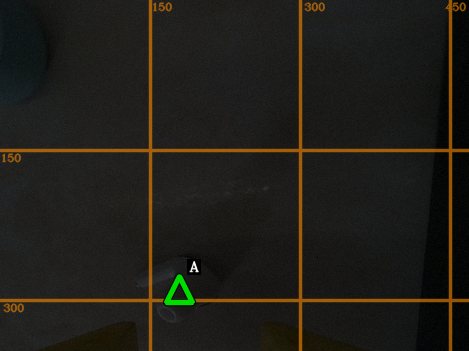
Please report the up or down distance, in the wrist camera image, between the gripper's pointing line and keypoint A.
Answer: up by 0.2 cm
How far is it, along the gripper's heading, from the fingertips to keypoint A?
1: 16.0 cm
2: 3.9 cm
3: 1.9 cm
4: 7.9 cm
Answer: 3
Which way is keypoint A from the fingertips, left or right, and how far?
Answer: left by 0.6 cm
